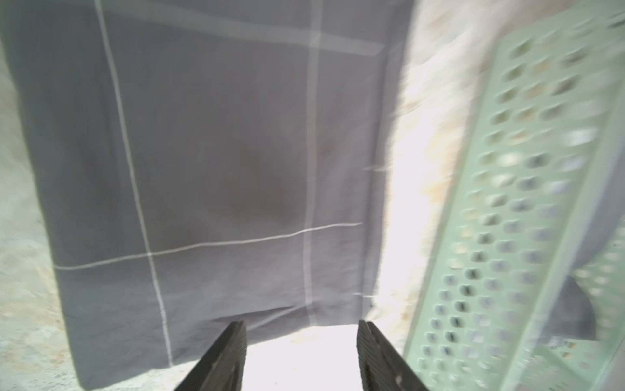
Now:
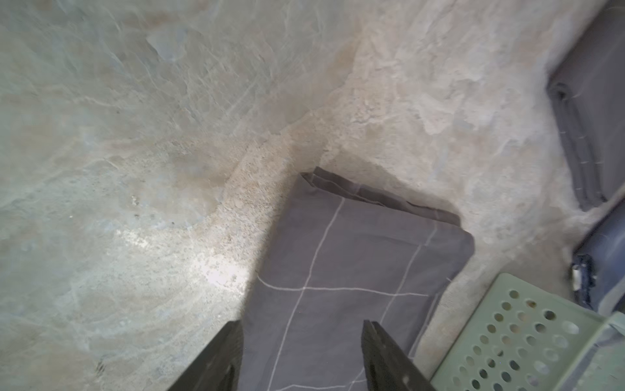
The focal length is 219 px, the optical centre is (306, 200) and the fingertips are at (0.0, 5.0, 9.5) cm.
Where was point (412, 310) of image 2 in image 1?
[362, 84]
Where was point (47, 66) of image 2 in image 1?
out of view
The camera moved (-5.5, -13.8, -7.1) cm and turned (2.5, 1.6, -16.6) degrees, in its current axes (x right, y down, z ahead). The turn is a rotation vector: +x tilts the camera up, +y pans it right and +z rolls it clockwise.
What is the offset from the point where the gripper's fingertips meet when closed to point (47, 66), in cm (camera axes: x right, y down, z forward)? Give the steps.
In image 1: out of view, so can't triangulate
Estimated depth ≈ 9.6 cm
Right of the camera ≈ -11.4 cm
Down from the camera ≈ -5.6 cm
From the fingertips = (right, down, depth) - fingertips = (-11.4, -5.6, 9.6) - (0.0, 5.0, 9.5) = (-11.4, -10.6, 0.1) cm
If I closed now, would that point be between the fingertips? no
